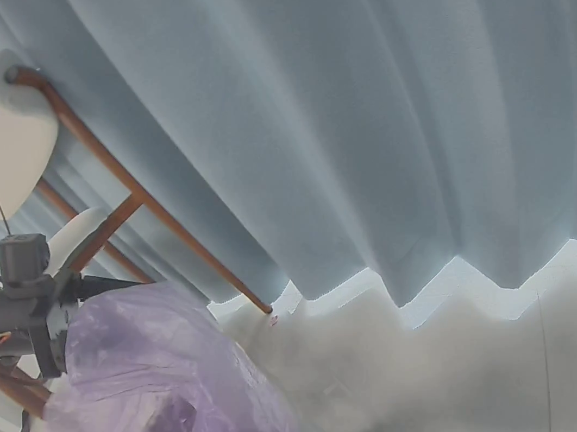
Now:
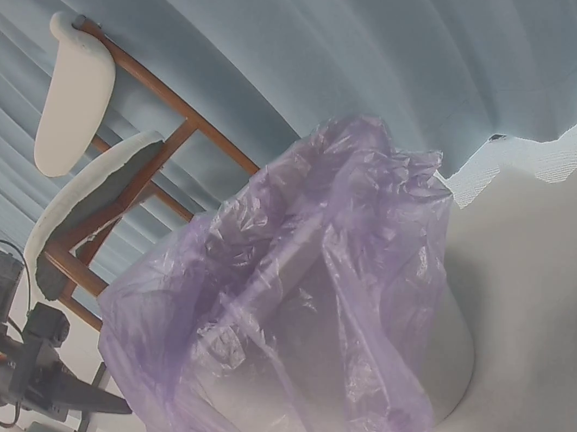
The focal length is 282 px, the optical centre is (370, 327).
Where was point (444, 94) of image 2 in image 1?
[408, 224]
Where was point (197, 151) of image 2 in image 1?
[143, 218]
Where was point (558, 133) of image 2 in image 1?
[522, 277]
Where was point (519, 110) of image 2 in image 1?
[484, 254]
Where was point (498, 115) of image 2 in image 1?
[463, 243]
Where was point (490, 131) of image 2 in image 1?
[451, 256]
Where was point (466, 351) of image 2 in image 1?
out of view
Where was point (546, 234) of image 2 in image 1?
[483, 404]
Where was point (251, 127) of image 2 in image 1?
[201, 208]
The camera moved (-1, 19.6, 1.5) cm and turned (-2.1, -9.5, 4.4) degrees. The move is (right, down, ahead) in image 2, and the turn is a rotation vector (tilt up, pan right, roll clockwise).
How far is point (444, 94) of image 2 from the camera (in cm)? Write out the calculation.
Match in image 1: (408, 224)
Lens distortion: too large to triangulate
Depth by eye: about 35.5 cm
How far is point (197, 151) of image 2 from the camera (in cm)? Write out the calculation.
Match in image 1: (143, 218)
Lens distortion: too large to triangulate
Depth by eye: about 55.8 cm
